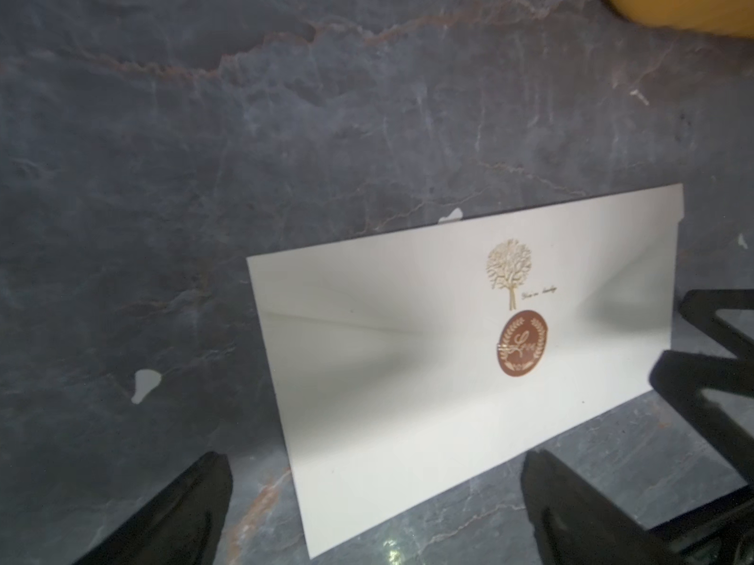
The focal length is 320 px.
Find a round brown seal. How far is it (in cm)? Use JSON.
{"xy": [524, 338], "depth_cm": 14.9}
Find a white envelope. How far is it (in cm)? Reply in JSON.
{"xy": [404, 408], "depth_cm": 13.1}
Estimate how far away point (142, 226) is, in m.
0.09
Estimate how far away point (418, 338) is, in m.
0.13
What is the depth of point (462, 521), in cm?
15.5
